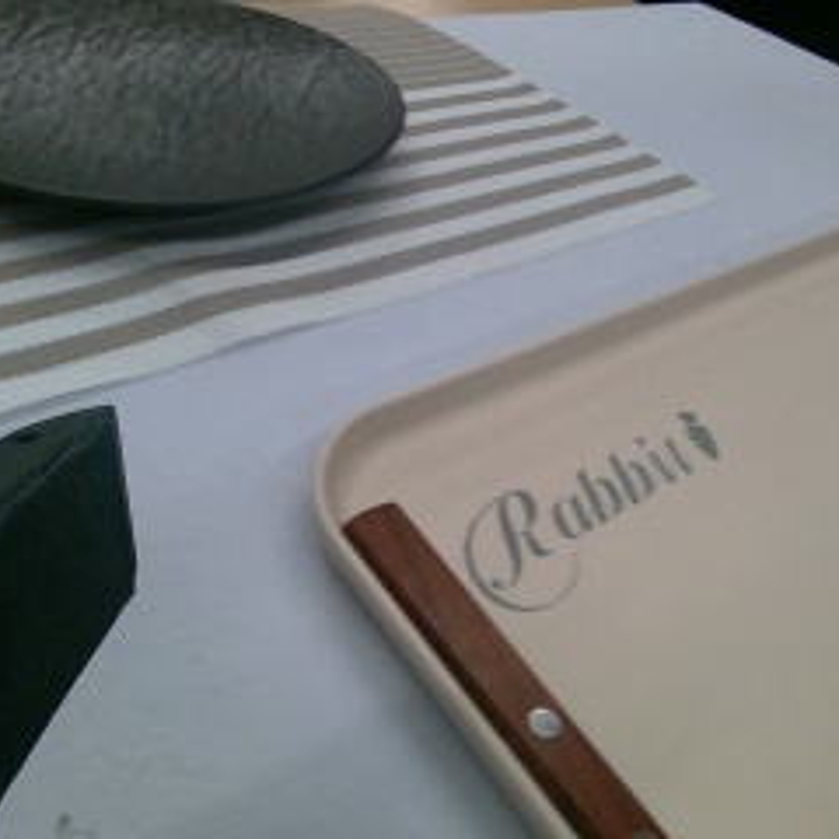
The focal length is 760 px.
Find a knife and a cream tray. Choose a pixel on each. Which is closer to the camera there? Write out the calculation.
Knife: pixel (505, 693), depth ~ 15.8 cm
Cream tray: pixel (805, 351), depth ~ 28.0 cm
Depths: 15.8 < 28.0
Closer: knife
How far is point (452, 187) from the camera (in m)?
0.331
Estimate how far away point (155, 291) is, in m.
0.244
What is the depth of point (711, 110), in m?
0.463
